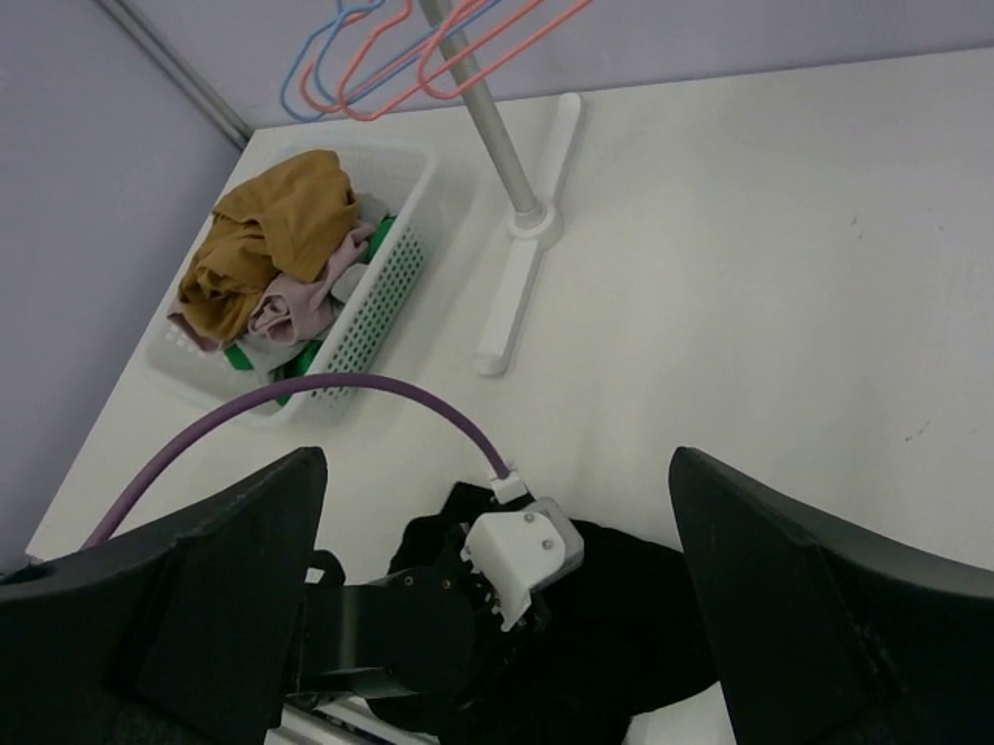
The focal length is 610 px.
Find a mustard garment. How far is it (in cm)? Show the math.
Location: (284, 221)
Edges: (181, 301), (348, 180)
Apparent size = sqrt((348 - 181)^2 + (301 - 180)^2) = 206 px
Real size: about 21.9 cm
Depth = focal length * real size / apparent size = 610 * 21.9 / 206 = 64.8 cm
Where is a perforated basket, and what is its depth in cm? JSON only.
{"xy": [392, 169], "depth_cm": 69.8}
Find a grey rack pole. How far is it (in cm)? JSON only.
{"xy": [477, 97], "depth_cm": 50.9}
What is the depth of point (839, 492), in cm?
45.6
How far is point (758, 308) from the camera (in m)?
0.543
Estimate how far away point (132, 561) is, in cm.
8.0
